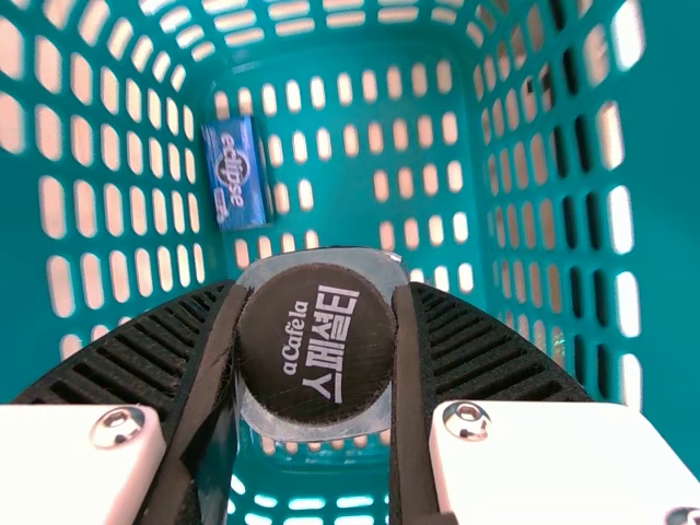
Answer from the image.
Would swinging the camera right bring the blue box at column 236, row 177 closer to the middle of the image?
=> No.
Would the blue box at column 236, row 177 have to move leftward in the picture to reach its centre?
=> No.
